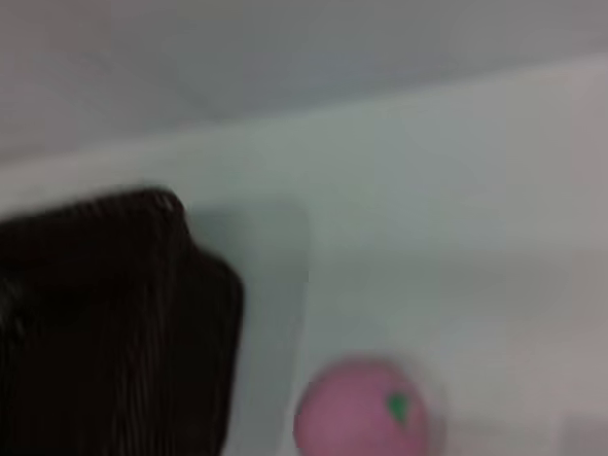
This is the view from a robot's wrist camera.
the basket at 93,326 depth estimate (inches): 22.2
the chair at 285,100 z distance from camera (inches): not in frame
